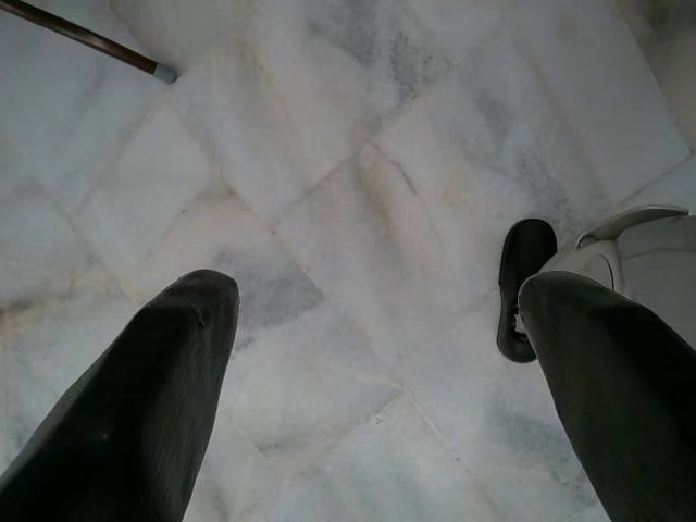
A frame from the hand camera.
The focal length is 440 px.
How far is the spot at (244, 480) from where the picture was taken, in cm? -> I'd say 70.0 cm.
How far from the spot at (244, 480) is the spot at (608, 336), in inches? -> My estimate is 29.4 in.
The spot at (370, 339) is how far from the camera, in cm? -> Looks like 65.3 cm.
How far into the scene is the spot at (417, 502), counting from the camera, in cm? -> Its depth is about 65.3 cm.
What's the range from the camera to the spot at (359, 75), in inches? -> Roughly 24.9 in.
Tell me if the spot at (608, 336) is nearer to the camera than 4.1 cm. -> no
